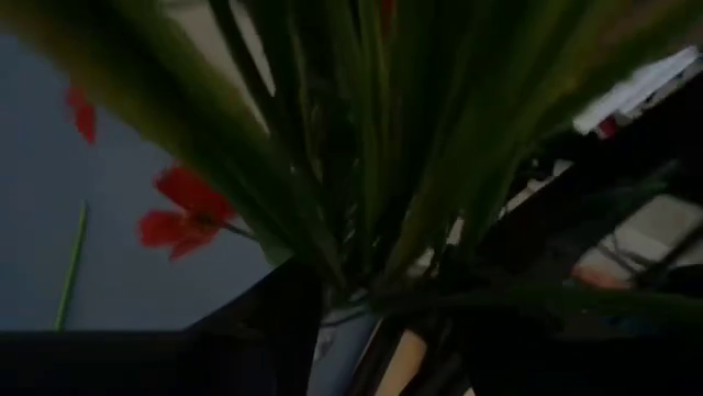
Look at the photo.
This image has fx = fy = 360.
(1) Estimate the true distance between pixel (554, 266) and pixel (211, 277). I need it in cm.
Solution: 27.6
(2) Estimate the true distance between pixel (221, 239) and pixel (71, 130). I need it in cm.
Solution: 18.9
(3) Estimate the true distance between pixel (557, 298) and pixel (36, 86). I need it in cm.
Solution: 49.8
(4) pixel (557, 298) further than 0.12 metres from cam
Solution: no
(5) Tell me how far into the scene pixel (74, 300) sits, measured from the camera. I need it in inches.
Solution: 10.8
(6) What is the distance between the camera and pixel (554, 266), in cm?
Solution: 19.5
